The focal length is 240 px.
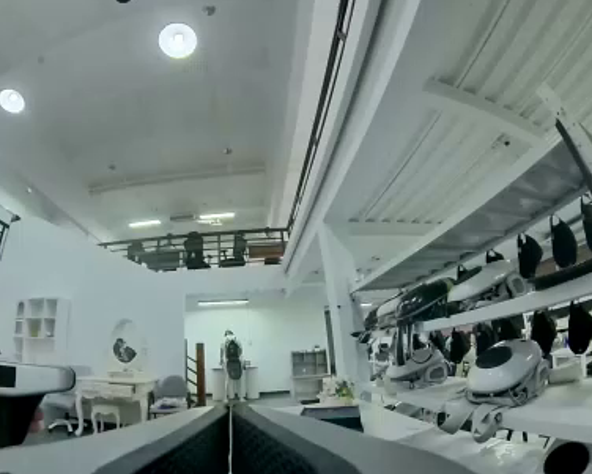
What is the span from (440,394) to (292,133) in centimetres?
457.6

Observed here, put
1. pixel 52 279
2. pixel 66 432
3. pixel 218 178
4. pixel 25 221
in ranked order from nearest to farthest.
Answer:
pixel 66 432, pixel 52 279, pixel 25 221, pixel 218 178

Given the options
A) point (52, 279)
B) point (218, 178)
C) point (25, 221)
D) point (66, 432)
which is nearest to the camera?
point (66, 432)

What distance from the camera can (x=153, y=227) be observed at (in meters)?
7.05

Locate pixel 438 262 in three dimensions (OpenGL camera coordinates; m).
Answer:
(1.020, -0.140, -1.665)

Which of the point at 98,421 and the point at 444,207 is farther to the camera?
the point at 444,207

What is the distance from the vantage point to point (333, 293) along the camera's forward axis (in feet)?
7.56

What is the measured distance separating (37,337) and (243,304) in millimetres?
4375

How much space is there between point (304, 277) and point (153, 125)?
14.809ft

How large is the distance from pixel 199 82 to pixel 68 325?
469.8 centimetres

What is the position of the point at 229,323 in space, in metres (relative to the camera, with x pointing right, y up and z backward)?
(-1.558, -2.050, -5.258)

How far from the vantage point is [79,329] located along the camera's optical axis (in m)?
2.27

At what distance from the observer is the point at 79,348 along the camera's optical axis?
2.14m

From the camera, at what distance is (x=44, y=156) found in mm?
3689

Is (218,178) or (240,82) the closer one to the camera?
(240,82)

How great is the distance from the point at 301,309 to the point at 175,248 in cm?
341.4

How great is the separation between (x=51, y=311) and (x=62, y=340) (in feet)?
1.70

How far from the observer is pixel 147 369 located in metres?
2.33

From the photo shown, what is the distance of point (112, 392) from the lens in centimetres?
176.0

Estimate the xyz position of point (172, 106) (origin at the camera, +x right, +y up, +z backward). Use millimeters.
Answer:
(-2271, 2729, -4227)

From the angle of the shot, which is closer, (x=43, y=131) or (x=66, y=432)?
(x=66, y=432)

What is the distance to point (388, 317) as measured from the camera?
1.57 m

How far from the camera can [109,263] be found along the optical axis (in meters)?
2.86
